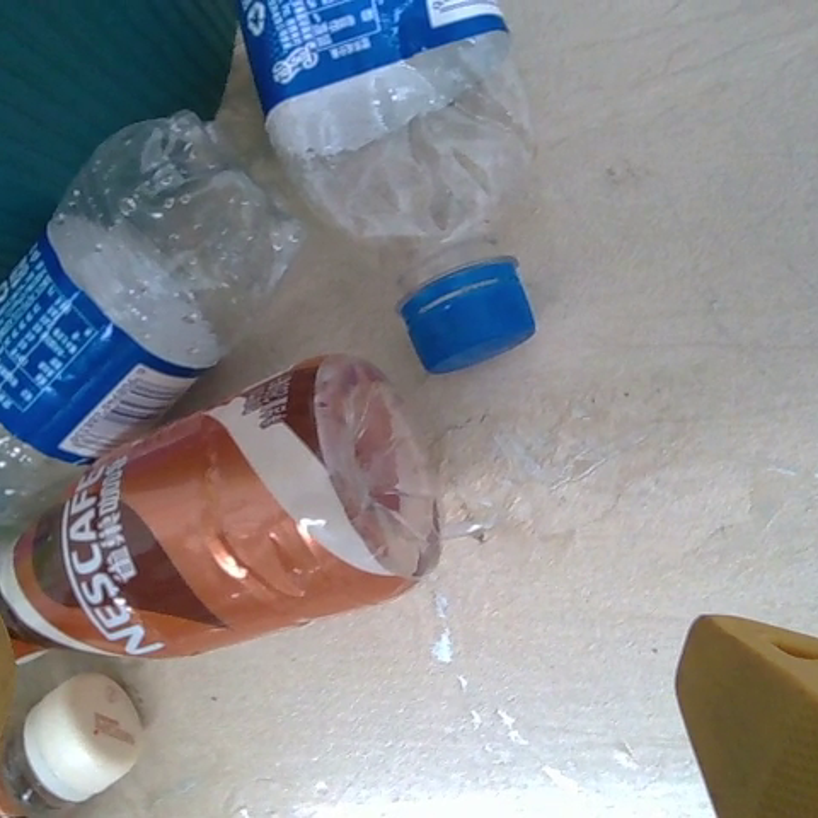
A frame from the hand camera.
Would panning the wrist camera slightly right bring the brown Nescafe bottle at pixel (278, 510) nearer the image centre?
no
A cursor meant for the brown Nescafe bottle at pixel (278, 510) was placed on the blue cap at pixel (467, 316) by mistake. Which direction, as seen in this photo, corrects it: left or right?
left
